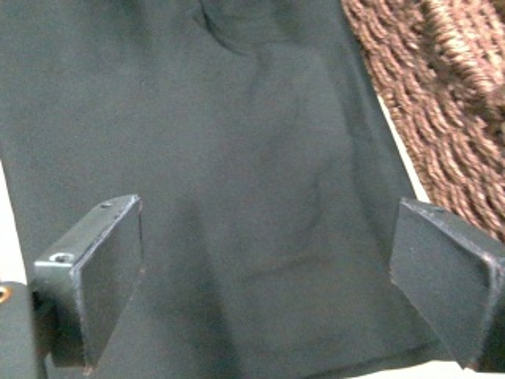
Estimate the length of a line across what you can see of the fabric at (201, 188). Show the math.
Physical size ≈ 20.9 cm
Endpoints: (10, 188), (409, 188)
Size in pixels = 409 − 10 = 399 px
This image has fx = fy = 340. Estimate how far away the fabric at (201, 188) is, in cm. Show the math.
Distance = focal length × physical size ÷ size in pixels = 340 × 20.9 ÷ 399 = 17.8 cm
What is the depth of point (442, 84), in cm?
17.8
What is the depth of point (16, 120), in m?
0.178
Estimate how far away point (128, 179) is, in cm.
16.9
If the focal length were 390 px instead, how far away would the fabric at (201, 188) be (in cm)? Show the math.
Distance = focal length × physical size ÷ size in pixels = 390 × 20.9 ÷ 399 = 20.4 cm
